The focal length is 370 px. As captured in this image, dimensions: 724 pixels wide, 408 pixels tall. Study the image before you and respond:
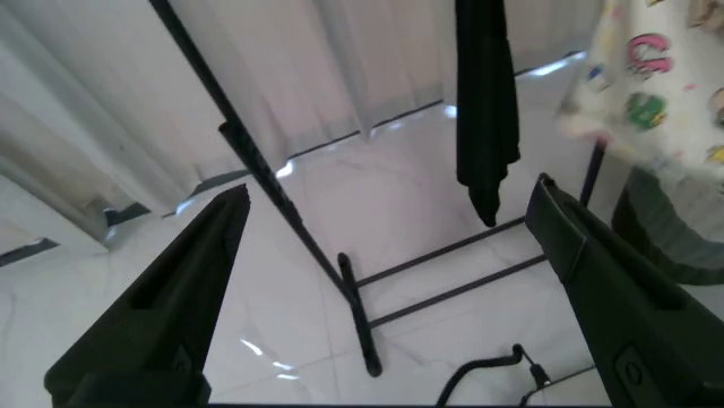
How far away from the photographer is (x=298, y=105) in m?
1.501

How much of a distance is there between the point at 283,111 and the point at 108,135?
64.3cm

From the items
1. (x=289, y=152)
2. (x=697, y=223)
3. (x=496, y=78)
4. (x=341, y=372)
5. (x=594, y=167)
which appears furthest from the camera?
(x=289, y=152)

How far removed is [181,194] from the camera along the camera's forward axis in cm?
164.6

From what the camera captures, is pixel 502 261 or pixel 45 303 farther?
pixel 45 303

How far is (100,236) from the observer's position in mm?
1594

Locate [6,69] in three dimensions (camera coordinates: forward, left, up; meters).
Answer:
(1.064, 1.044, 0.401)

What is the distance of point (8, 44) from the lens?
1.025 metres

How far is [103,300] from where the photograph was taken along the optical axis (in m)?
1.443

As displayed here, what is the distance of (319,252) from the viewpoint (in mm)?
879

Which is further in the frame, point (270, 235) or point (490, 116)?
point (270, 235)

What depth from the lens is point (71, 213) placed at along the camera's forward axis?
4.852ft

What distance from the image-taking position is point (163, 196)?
1580mm

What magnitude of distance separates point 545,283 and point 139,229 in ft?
5.385

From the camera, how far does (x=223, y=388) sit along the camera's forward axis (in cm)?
110.5

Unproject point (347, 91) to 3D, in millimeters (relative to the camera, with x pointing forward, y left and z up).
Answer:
(1456, 55, 455)

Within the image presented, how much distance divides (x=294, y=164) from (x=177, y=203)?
0.557 meters

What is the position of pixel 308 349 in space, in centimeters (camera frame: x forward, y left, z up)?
(111.5, 16.2, -43.5)

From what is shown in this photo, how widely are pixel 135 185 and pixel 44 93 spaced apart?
1.422 feet

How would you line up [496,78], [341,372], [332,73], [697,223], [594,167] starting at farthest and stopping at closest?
[332,73] → [341,372] → [594,167] → [697,223] → [496,78]

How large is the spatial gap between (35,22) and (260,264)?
996 millimetres

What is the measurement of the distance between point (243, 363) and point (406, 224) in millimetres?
693

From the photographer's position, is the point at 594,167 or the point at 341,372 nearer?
the point at 594,167
